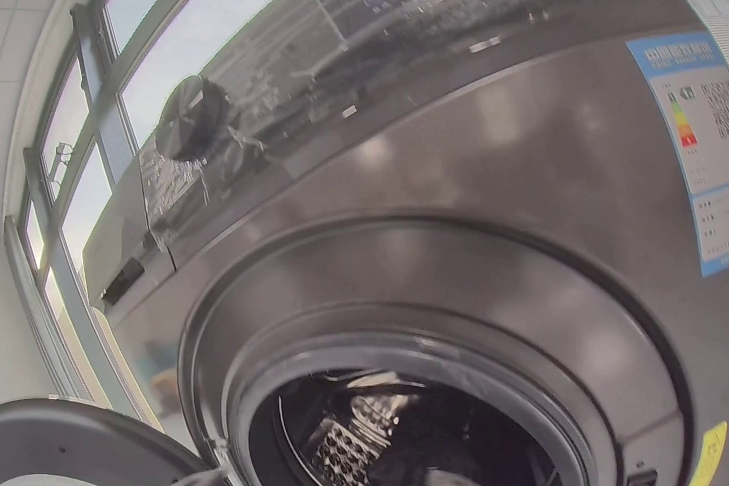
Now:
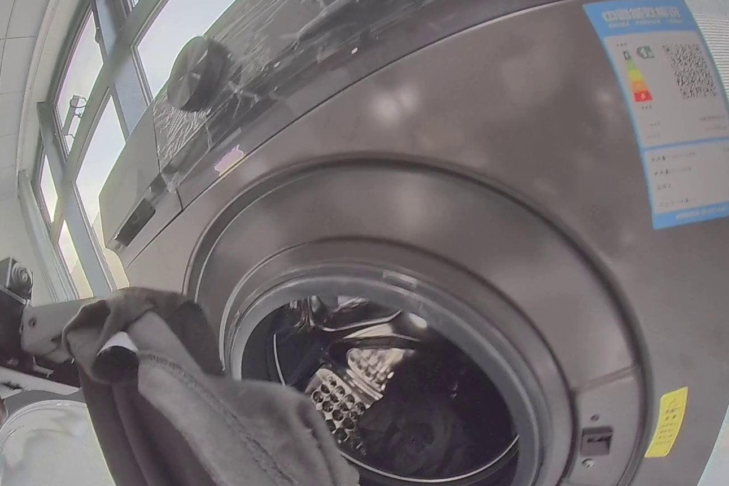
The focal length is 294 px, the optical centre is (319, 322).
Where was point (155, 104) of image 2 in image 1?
[141, 153]
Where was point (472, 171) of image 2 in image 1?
[512, 226]
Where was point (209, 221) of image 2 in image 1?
[205, 284]
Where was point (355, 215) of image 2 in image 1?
[376, 278]
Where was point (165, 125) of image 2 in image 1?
[154, 175]
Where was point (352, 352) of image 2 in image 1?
[356, 400]
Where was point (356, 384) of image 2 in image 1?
[362, 433]
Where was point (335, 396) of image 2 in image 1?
[342, 448]
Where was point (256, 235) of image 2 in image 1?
[260, 299]
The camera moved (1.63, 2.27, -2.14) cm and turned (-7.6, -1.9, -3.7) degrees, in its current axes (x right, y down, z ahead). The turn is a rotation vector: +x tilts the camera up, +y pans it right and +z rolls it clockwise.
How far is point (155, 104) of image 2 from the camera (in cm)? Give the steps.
Same point in image 1: (141, 153)
Lens distortion: too large to triangulate
Estimated depth: about 21.3 cm
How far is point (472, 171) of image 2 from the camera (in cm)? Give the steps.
Same point in image 1: (512, 226)
Lens distortion: too large to triangulate
Estimated depth: about 12.3 cm
